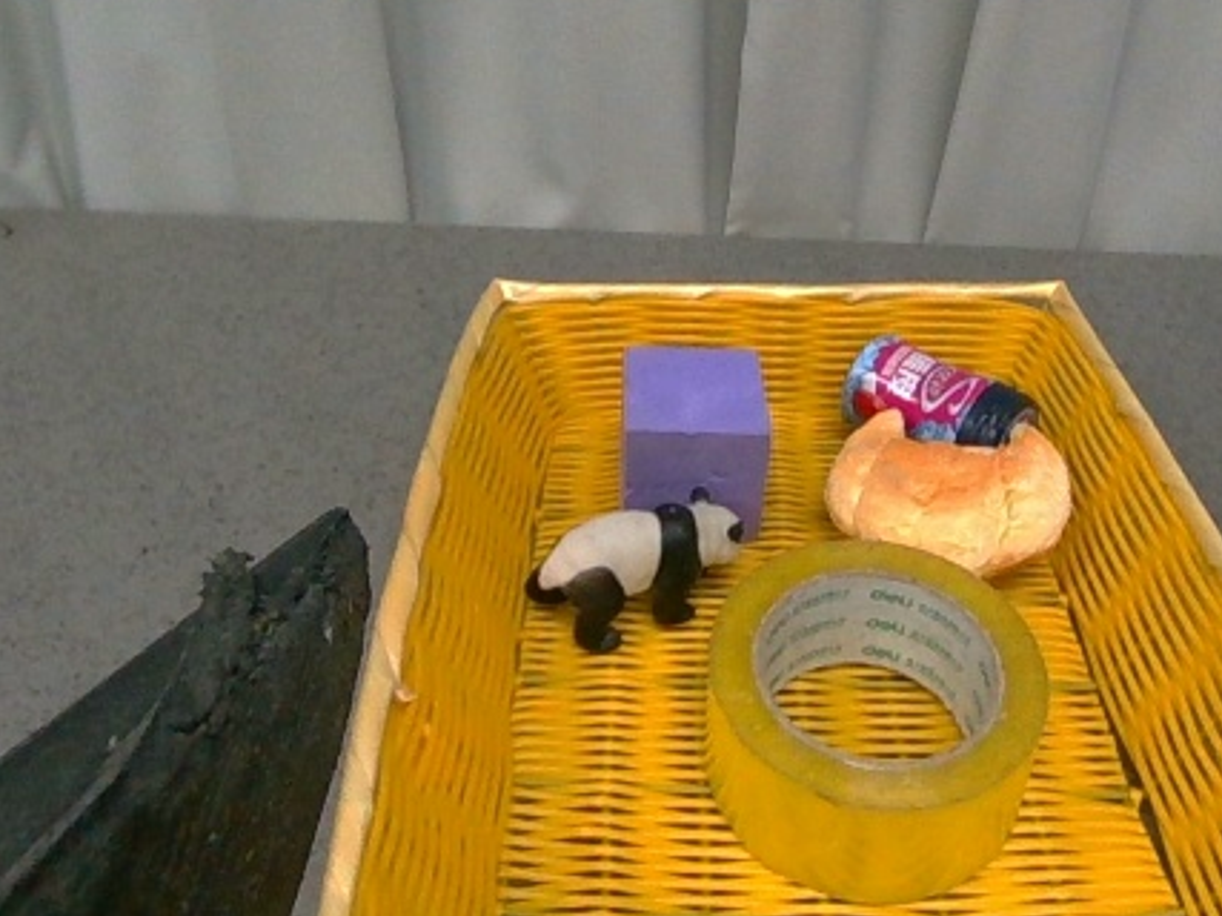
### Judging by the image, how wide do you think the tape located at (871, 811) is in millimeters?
101 millimeters.

